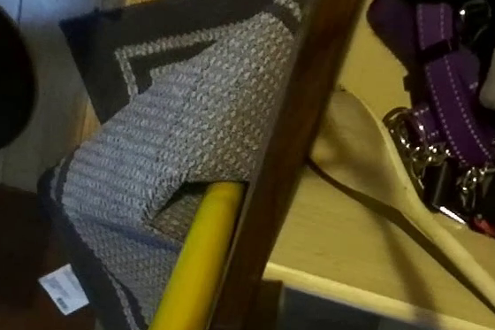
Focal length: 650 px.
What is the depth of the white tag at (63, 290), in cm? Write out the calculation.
Real size ≈ 10.3 cm
Edge pixels: (53, 271), (75, 312)
Size in the image = sqrt((75 - 53)^2 + (312 - 271)^2) = 47 px
Distance = focal length * real size / size in the image = 650 * 10.3 / 47 = 142.4 cm
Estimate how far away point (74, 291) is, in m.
1.418
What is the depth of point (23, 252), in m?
1.394
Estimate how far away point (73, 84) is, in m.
1.241
